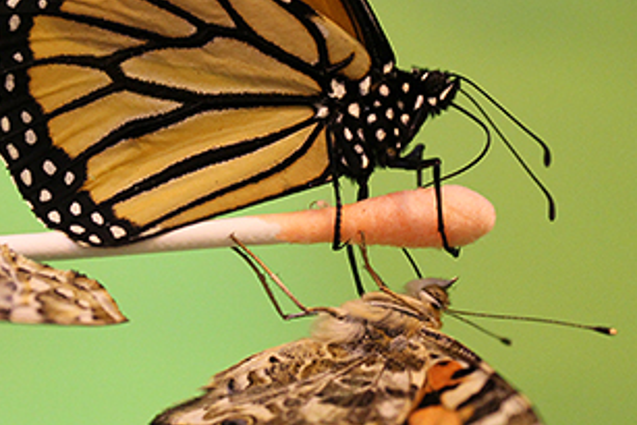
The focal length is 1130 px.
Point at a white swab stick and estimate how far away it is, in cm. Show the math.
Pixel: (301, 229)
Endpoints: (3, 241), (492, 212)
Span in the image = √((492 − 3)² + (241 − 212)²) = 490 px
Real span ≈ 4.6 cm
Distance = focal length × real span / span in the image = 1130 × 4.6 / 490 = 10.6 cm
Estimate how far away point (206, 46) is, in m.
0.12
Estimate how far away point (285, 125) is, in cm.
12.1
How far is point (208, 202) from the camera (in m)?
0.12
